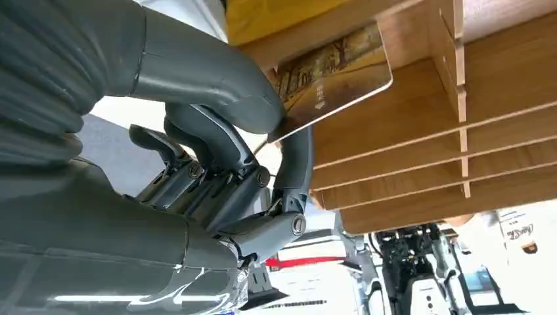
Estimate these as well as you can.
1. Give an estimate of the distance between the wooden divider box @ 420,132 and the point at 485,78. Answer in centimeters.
4.5
